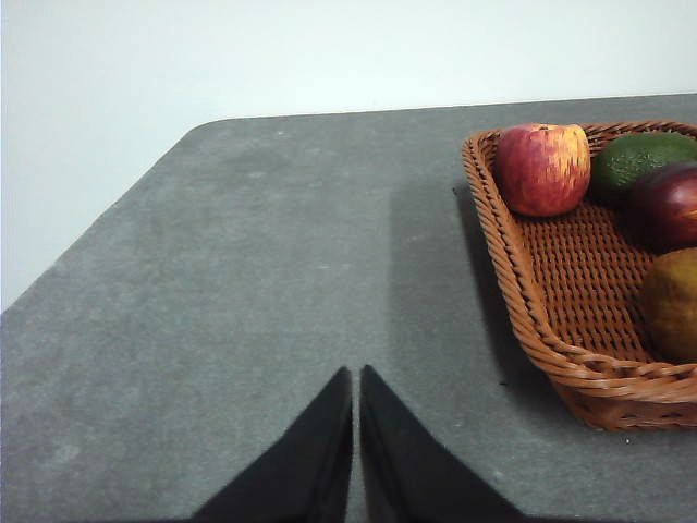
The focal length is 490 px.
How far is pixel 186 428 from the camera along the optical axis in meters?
0.259

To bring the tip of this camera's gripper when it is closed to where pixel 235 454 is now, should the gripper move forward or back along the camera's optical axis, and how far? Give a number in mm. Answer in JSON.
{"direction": "forward", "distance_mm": 121}

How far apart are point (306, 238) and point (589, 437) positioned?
259 mm

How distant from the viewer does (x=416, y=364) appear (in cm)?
28.7

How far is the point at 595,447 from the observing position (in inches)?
9.23

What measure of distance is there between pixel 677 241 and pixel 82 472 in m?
0.368

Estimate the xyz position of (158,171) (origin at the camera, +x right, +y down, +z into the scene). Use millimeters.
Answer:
(-231, -106, 578)

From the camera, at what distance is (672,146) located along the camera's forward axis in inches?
14.30

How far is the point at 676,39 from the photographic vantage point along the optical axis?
646 millimetres

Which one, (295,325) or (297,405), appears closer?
(297,405)

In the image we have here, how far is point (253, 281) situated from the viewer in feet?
1.207

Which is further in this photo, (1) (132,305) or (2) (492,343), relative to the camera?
(1) (132,305)

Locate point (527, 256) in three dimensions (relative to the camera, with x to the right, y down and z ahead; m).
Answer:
(0.120, -0.004, 0.348)

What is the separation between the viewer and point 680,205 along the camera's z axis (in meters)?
0.312

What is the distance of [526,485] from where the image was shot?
221 mm

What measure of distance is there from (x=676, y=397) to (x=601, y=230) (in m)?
0.208

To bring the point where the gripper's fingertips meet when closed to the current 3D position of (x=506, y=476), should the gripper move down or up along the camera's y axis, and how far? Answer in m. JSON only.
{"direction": "down", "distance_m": 0.067}

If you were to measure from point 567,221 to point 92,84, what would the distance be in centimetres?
65.9

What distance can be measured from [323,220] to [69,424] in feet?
0.814

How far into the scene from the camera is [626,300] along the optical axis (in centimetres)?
30.3

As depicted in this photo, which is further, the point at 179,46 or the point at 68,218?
the point at 68,218

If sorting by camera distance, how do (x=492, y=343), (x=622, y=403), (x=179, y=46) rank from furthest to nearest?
(x=179, y=46) > (x=492, y=343) > (x=622, y=403)

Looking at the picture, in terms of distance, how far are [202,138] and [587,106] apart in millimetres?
519

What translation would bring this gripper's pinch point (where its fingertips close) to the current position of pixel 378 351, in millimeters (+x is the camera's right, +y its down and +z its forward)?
(12, 24, 174)

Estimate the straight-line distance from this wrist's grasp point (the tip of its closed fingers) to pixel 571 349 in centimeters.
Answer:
11.6

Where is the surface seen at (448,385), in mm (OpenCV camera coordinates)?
(50, 68, 272)

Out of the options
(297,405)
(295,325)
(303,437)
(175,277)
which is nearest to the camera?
(303,437)
